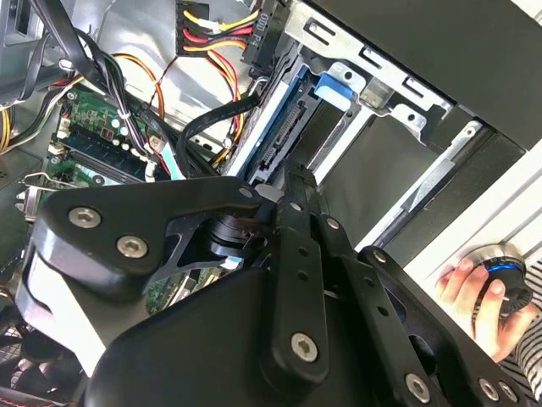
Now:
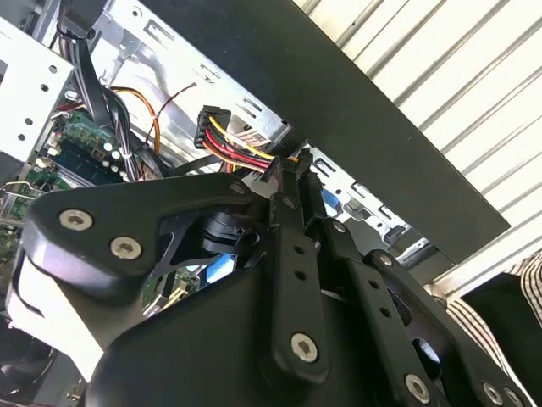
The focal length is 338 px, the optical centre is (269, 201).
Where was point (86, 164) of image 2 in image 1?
[97, 145]
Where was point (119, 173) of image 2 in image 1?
[130, 150]
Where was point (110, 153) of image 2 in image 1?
[118, 129]
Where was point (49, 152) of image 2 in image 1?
[58, 135]
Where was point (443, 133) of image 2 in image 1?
hidden
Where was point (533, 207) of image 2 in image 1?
out of view
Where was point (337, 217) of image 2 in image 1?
[355, 118]
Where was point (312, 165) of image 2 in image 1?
[304, 31]
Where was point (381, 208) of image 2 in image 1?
[406, 81]
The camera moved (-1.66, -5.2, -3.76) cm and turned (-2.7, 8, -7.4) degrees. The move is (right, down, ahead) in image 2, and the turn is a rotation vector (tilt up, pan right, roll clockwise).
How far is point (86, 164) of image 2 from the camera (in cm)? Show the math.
Match in image 1: (97, 145)
Lens distortion: small
Corrected for the turn = (97, 145) rotated by (2.7, -8, 7.4) degrees = (41, 96)
Disparity in y = 96 - 164 = -68 px
Pixels from centre = 96 - 201 = -105 px
Depth = (focal length · move down - pixels from centre · move ahead) / disparity = (338 · (-5.2) - (-105) · (-3.76)) / (-68) = (-1757.6 - 394.8) / (-68) = -2152.4 / (-68) = 31.7 cm
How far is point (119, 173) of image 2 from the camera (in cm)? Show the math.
Match in image 1: (130, 150)
Lens distortion: small
Corrected for the turn = (130, 150) rotated by (2.7, -8, 7.4) degrees = (79, 107)
Disparity in y = 107 - 173 = -66 px
Pixels from centre = 107 - 201 = -94 px
Depth = (focal length · move down - pixels from centre · move ahead) / disparity = (338 · (-5.2) - (-94) · (-3.76)) / (-66) = (-1757.6 - 353.44) / (-66) = -2111.04 / (-66) = 32.0 cm
